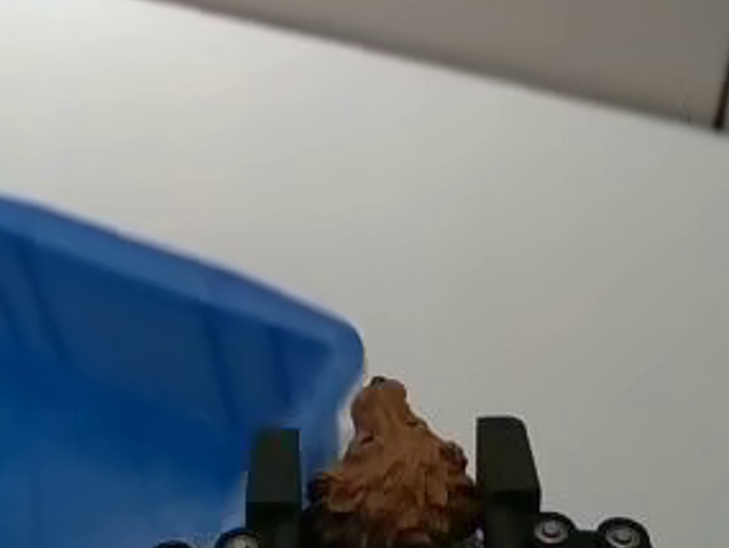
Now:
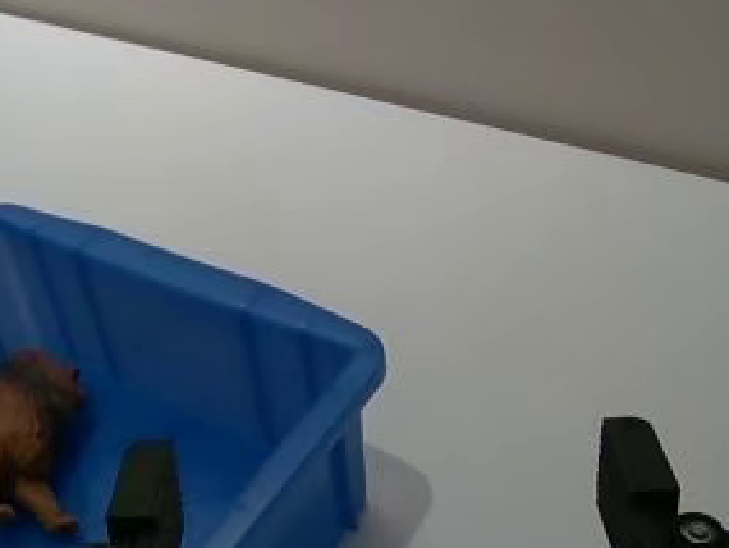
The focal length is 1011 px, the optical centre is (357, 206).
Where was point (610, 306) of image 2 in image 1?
[587, 269]
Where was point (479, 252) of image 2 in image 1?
[448, 212]
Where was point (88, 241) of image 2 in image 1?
[29, 224]
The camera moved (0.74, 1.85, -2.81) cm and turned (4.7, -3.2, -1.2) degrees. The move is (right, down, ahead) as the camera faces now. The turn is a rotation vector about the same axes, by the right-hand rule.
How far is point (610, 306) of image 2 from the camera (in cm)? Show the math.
Same point in image 1: (587, 269)
Lens distortion: small
Corrected for the turn = (587, 269) rotated by (-4.7, 3.2, 1.2) degrees = (647, 360)
Disparity in y = 360 - 306 = 54 px
Pixels from centre = 360 - 206 = 154 px
Depth = (focal length * move down - pixels from centre * move ahead) / disparity = (1011 * 1.85 - 154 * (-2.81)) / 54 = (1870.35 - (-432.74)) / 54 = 2303.09 / 54 = 42.6 cm
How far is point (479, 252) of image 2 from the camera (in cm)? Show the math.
Same point in image 1: (448, 212)
Lens distortion: small
Corrected for the turn = (448, 212) rotated by (-4.7, 3.2, 1.2) degrees = (505, 298)
Disparity in y = 298 - 252 = 46 px
Pixels from centre = 298 - 206 = 92 px
Depth = (focal length * move down - pixels from centre * move ahead) / disparity = (1011 * 1.85 - 92 * (-2.81)) / 46 = (1870.35 - (-258.52)) / 46 = 2128.87 / 46 = 46.3 cm
